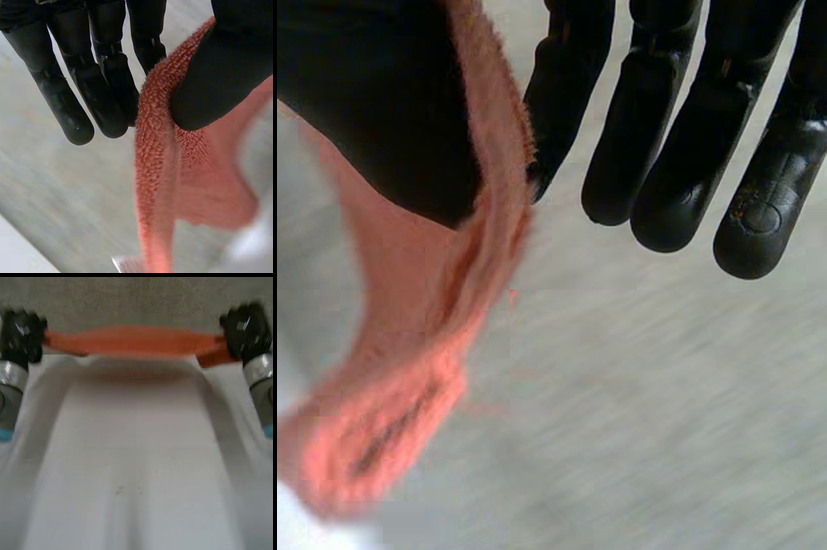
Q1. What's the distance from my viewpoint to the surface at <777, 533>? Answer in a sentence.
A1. The surface at <777, 533> appears at a camera distance of 48.7 centimetres.

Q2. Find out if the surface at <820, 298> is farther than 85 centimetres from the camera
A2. No

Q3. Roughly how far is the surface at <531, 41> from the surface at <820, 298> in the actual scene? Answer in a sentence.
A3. The distance separating the surface at <531, 41> and the surface at <820, 298> is roughly 41.7 centimetres.

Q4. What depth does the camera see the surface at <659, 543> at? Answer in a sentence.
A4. The distance from the camera to the surface at <659, 543> is 49.5 centimetres.

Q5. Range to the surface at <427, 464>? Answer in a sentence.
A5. Relative to the camera, the surface at <427, 464> sits at a depth of 52.1 centimetres.

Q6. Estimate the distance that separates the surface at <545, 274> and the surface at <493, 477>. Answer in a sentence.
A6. Going straight from the surface at <545, 274> to the surface at <493, 477> covers 20.6 centimetres.

